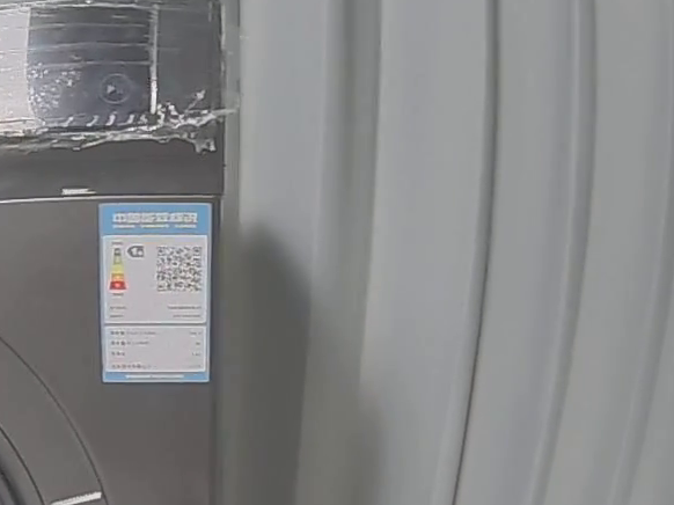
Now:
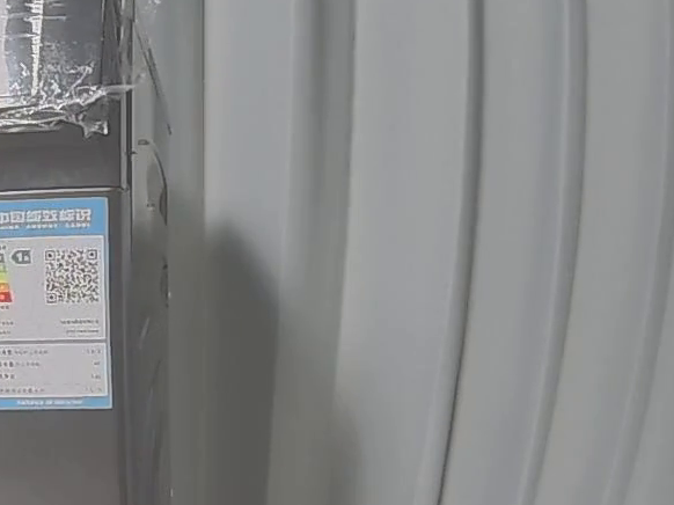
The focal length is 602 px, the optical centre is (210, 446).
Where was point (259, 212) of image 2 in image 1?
[292, 214]
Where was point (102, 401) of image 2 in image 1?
[201, 376]
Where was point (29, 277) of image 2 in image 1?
[142, 269]
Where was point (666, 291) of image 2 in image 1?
[668, 289]
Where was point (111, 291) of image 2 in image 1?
[212, 283]
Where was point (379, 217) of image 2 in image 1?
[402, 219]
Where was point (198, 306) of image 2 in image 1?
[234, 301]
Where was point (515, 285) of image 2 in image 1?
[528, 283]
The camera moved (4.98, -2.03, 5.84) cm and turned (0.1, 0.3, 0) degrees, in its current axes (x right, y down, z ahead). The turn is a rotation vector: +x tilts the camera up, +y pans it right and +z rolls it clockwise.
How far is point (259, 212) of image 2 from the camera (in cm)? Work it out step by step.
Same point in image 1: (292, 214)
Lens distortion: too large to triangulate
Depth by eye ≈ 80.3 cm
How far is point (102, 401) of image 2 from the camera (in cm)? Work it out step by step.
Same point in image 1: (201, 376)
Lens distortion: small
Corrected for the turn = (201, 376) rotated by (-0.1, -0.3, 0) degrees = (198, 377)
Disparity in x = 198 - 102 = 96 px
Pixels from centre = 198 - 210 = -12 px
Depth = (focal length * move right - pixels from centre * move ahead) / disparity = (602 * 4.98 - (-12) * 5.84) / 96 = (2997.96 - (-70.08)) / 96 = 3068.04 / 96 = 32.0 cm
